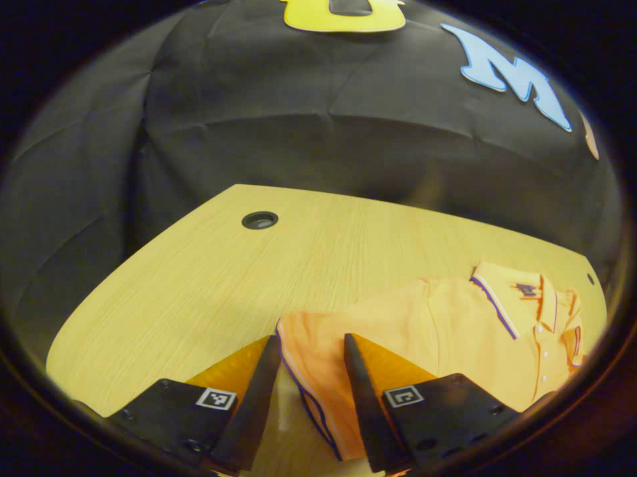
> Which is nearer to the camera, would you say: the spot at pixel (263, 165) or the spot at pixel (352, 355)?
spot at pixel (352, 355)
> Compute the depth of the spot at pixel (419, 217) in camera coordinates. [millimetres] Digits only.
341
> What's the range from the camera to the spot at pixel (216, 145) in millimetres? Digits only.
465
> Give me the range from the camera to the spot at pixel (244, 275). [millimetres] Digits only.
201
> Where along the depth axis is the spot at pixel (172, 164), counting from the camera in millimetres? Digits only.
526
